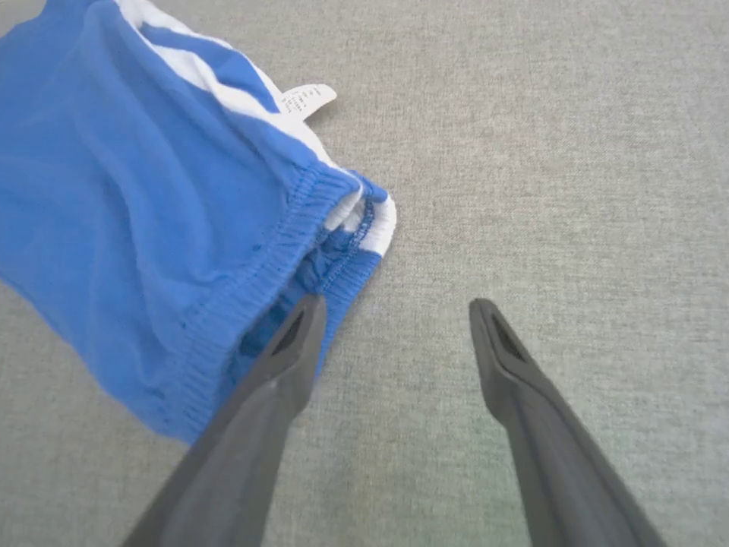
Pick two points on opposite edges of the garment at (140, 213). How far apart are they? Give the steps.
Actual size ≈ 13.9 cm
Opposite edges: (43, 315), (269, 80)
Apparent size = √((269 - 43)² + (315 - 80)²) = 326 px
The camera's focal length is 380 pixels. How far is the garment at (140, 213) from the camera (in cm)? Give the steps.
Distance = focal length · actual size / apparent size = 380 · 13.9 / 326 = 16.2 cm
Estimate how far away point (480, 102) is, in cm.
17.3
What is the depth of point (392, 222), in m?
0.151
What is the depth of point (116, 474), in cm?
14.8
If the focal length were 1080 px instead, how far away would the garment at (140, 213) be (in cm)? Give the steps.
Distance = focal length · actual size / apparent size = 1080 · 13.9 / 326 = 46.0 cm
